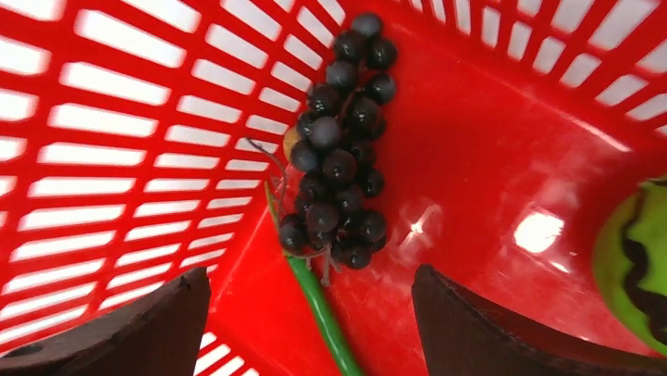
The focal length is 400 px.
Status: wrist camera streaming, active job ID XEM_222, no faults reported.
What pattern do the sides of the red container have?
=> Rows of elongated slots
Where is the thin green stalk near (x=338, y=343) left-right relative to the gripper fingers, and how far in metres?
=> 0.020 to the right
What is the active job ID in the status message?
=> The active job ID is XEM_222.
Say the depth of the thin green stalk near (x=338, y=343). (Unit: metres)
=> 0.261
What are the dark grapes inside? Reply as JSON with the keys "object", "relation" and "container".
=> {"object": "dark grapes", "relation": "in", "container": "red basket"}
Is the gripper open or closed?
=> The gripper is open, with a wide gap between its two fingers.
